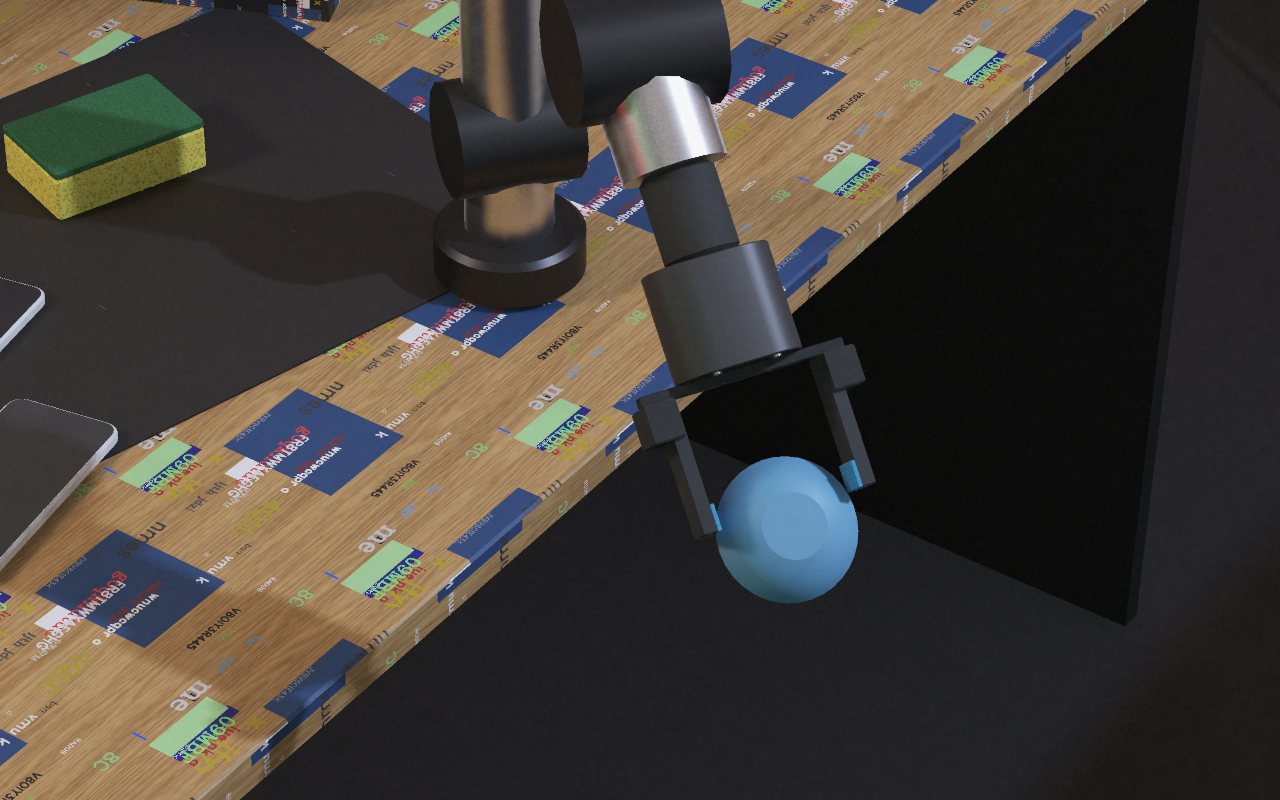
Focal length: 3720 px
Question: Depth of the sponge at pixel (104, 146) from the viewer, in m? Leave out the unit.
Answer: 2.45

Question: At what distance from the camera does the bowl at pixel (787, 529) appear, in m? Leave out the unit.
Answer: 1.95

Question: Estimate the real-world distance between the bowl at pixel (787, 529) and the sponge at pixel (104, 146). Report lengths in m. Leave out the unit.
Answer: 0.70

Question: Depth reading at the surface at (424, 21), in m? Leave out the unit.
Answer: 2.66

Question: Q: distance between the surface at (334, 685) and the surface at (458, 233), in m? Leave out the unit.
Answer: 0.40

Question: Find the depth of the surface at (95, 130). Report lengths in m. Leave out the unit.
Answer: 2.47

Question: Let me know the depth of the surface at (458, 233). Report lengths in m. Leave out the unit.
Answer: 2.38

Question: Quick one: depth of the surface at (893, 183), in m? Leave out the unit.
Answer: 2.50

